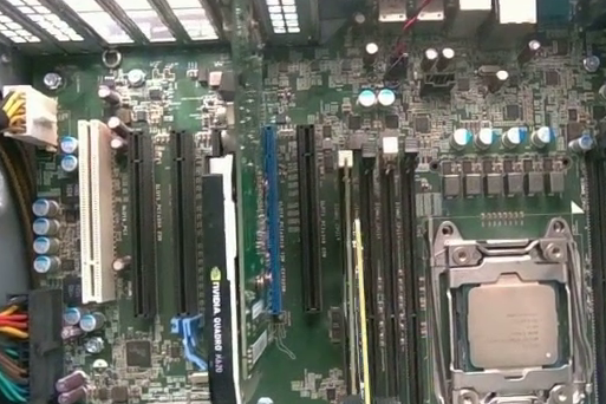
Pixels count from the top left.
1. Suppose the processor socket is moved to where the graphics card near [225, 291] now sits. Which way does it go in the image, left or right?
left
2. After rotating the photo 90 degrees counterclockwise, is the processor socket higher or lower than the graphics card near [225, 291]?
higher
